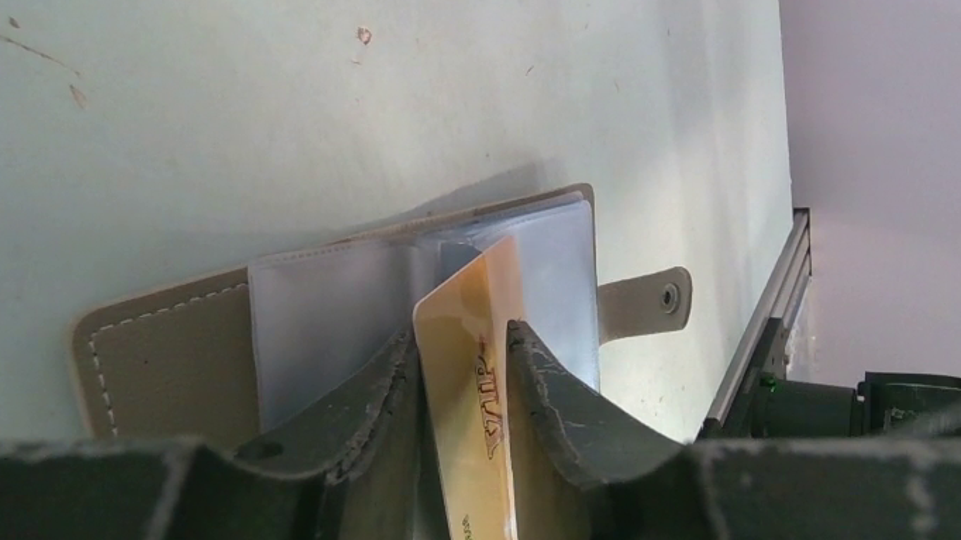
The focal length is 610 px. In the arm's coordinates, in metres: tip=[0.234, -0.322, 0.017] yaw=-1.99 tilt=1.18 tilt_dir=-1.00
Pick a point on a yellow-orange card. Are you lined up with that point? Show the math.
Yellow-orange card: pixel (464, 313)
Going straight down, the gripper lands at: (463, 332)
Gap right in the image: about -0.012 m
Gap up in the image: about 0.005 m
Image right, in the arm's axes = (cos(yaw), sin(yaw)) = (cos(-1.99), sin(-1.99)) = (-0.407, -0.913)
Image up, in the arm's axes = (-sin(yaw), cos(yaw)) = (0.913, -0.407)
Move = gap right * image right + gap up * image up = -0.012 * (-0.407, -0.913) + 0.005 * (0.913, -0.407) = (0.009, 0.009) m
Goal = tip + move = (0.234, -0.322) + (0.009, 0.009) = (0.243, -0.313) m
Distance to move = sqrt(0.009^2 + 0.009^2) = 0.013 m
Lined up (within 0.02 m)? 0.013 < 0.02, so yes
